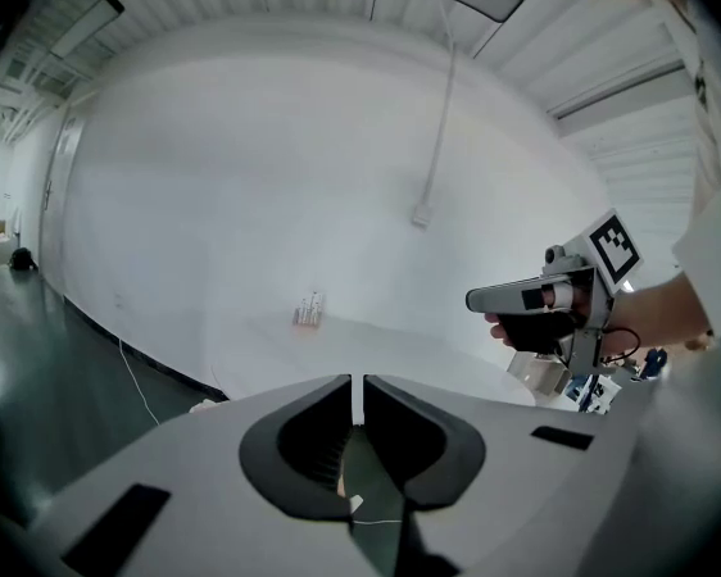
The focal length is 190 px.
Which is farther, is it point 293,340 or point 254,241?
point 254,241

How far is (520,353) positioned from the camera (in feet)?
3.54

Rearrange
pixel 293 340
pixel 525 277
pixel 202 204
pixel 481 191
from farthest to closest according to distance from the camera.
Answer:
pixel 525 277, pixel 481 191, pixel 202 204, pixel 293 340

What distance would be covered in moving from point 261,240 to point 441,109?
1.17 m

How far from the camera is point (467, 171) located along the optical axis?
2.782 ft

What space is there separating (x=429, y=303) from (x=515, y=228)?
2.342 ft

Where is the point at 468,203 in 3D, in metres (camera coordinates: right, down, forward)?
(0.572, -0.447, 0.886)

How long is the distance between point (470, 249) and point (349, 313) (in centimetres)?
71.8

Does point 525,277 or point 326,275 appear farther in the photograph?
point 525,277

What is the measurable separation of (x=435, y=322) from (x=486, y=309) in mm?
862

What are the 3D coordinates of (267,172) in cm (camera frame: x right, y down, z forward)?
(-43.5, -53.8, 76.4)

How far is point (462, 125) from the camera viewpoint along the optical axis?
787 mm

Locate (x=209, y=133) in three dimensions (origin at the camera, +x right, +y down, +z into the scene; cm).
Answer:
(-78.6, -79.3, 67.6)

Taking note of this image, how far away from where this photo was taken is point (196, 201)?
75.2 centimetres

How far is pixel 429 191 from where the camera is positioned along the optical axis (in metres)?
0.85

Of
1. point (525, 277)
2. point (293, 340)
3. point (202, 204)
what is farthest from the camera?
point (525, 277)

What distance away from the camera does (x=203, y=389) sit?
952mm

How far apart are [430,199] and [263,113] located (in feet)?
3.10

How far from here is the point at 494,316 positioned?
8.02 inches

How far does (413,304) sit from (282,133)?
3.488 ft

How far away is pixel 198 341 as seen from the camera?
90.4 centimetres

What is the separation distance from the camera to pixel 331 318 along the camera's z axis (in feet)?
3.02
